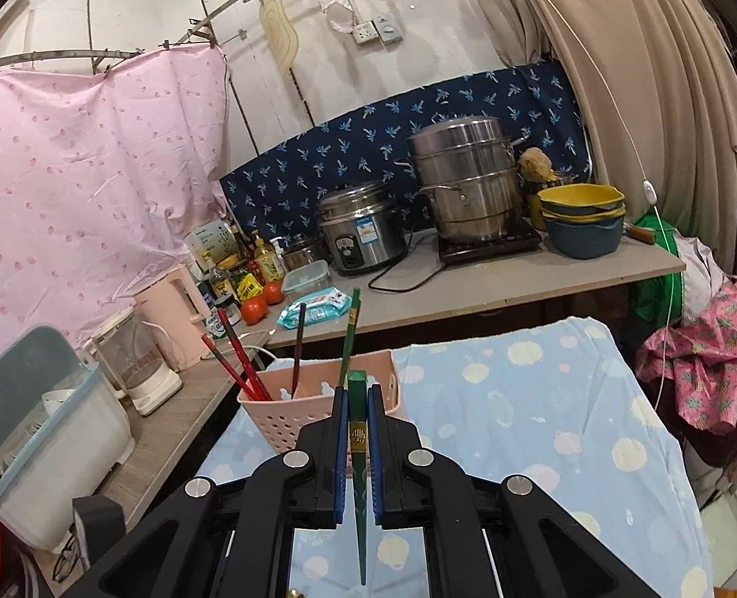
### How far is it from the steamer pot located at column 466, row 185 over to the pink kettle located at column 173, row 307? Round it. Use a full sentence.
The real-world distance between the steamer pot located at column 466, row 185 and the pink kettle located at column 173, row 307 is approximately 0.79 m.

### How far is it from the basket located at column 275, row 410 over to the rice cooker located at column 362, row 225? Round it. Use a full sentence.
The real-world distance between the basket located at column 275, row 410 and the rice cooker located at column 362, row 225 is approximately 0.68 m.

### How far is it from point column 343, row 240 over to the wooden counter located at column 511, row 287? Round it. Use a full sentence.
The real-world distance between point column 343, row 240 and the wooden counter located at column 511, row 287 is approximately 0.51 m.

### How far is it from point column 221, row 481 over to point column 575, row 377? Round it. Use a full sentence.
The real-world distance between point column 221, row 481 and point column 575, row 377 is approximately 0.57 m.

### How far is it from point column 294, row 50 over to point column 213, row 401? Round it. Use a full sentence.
The real-world distance between point column 294, row 50 and point column 213, row 401 is approximately 1.06 m.

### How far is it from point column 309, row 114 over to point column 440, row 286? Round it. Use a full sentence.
The real-world distance between point column 309, row 114 and point column 440, row 286 is approximately 0.93 m.

